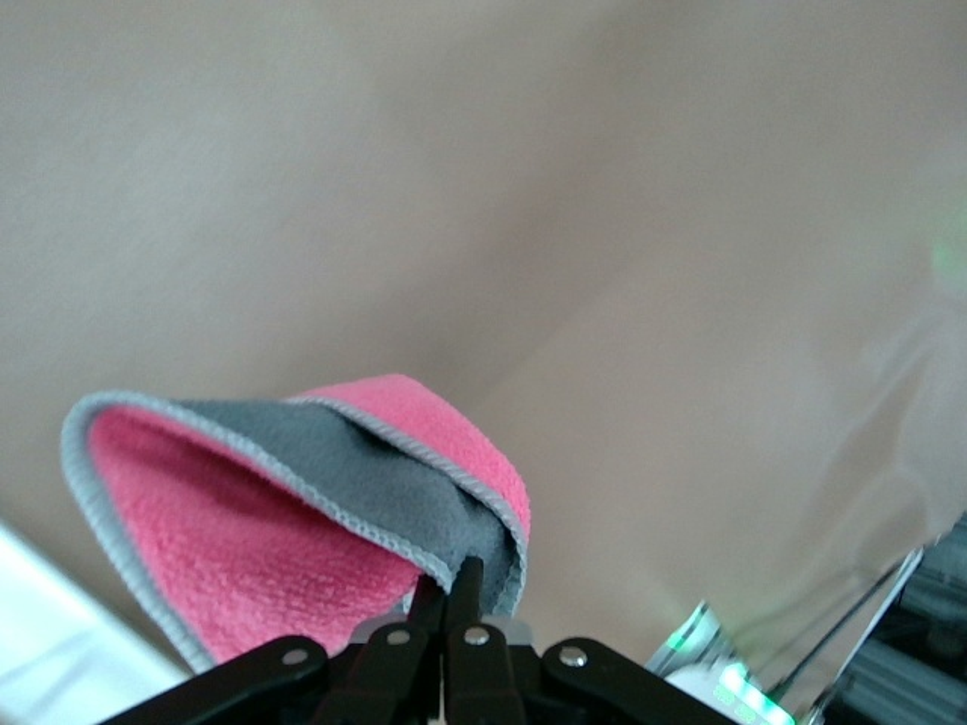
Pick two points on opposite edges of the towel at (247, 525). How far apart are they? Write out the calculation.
Real size ≈ 12.1 cm
Endpoints: (95, 534), (528, 509)
Apparent size = √((528 − 95)² + (534 − 509)²) = 434 px
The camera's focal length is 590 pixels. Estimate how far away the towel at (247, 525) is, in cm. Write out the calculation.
Distance from the camera = focal length × real size ÷ apparent size = 590 × 12.1 ÷ 434 = 16.4 cm
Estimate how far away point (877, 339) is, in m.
0.683
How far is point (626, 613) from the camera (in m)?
0.543
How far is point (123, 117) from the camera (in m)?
0.340
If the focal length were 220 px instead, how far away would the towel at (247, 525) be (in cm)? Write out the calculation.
Distance from the camera = focal length × real size ÷ apparent size = 220 × 12.1 ÷ 434 = 6.1 cm
